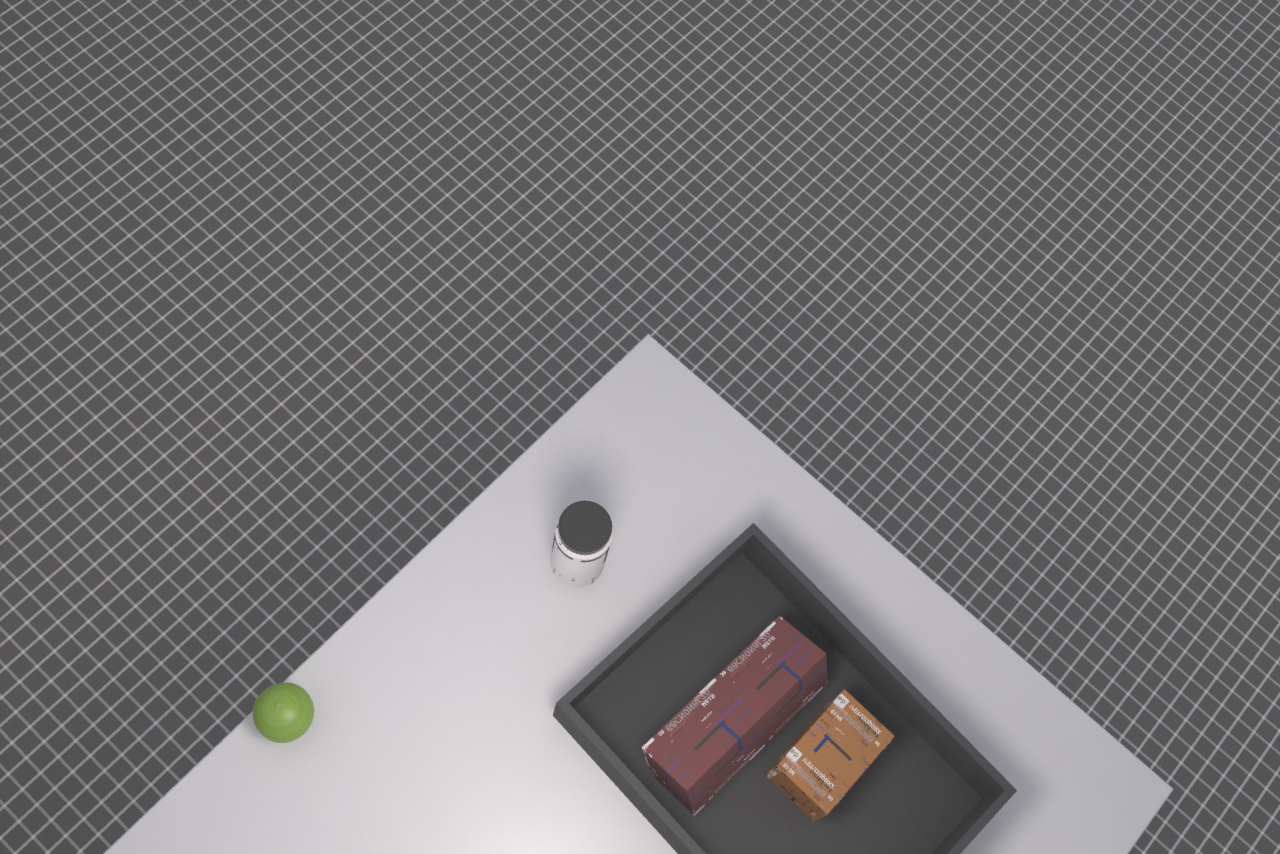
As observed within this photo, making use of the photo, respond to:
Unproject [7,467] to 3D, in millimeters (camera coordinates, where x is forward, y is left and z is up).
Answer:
(2286, 1074, -69)

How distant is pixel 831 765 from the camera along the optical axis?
4.685 feet

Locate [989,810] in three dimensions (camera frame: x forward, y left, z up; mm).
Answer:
(1423, -369, -405)

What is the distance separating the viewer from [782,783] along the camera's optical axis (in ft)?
4.770

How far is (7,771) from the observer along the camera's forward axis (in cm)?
210.5

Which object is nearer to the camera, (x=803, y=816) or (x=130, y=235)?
(x=803, y=816)

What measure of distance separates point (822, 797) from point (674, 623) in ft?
0.838

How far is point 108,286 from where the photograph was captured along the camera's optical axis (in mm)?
2431

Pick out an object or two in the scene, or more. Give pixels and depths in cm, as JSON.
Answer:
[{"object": "box", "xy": [829, 755], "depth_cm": 143.2}]

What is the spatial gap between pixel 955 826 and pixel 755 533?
0.389 meters

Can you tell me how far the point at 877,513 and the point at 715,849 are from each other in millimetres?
1081

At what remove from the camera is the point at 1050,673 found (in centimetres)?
234.9

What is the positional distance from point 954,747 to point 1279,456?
1432 mm

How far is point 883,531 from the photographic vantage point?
241.5cm

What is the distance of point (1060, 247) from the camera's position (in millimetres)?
2685

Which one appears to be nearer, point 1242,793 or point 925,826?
point 925,826

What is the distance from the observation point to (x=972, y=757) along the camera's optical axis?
1.443m

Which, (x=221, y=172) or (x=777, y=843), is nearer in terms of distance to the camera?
(x=777, y=843)
